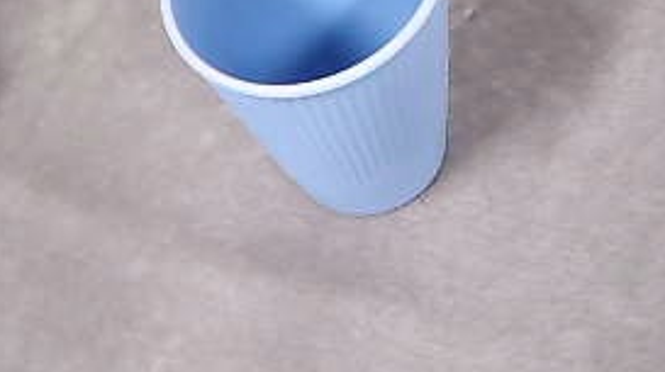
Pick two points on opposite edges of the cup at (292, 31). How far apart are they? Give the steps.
Physical size ≈ 7.8 cm
Edges: (166, 31), (449, 31)
Apparent size = 449 − 166 = 283 px
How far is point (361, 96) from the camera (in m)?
0.30
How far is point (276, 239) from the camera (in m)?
0.40
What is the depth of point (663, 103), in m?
0.37
